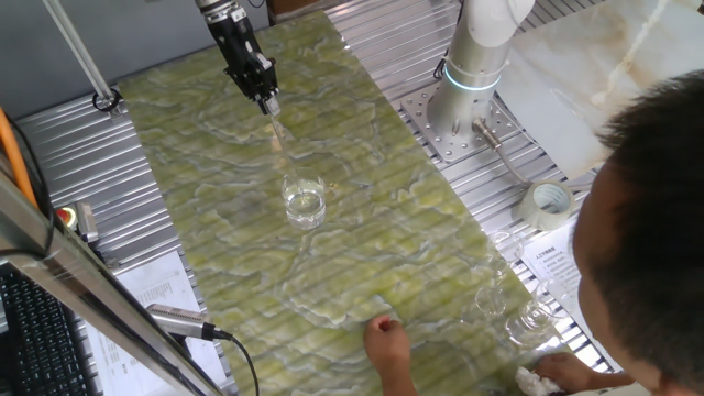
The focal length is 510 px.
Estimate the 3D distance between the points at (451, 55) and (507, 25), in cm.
15.2
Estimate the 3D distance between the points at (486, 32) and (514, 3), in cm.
7.6
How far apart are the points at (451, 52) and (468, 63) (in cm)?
5.0
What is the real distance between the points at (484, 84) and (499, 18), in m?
0.183
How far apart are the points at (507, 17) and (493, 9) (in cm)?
3.6
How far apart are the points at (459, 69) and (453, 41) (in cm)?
6.1
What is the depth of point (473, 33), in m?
0.990
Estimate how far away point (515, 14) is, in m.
0.938
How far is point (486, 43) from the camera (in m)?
1.002
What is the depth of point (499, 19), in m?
0.945
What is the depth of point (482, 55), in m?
1.030
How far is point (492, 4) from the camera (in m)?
0.916
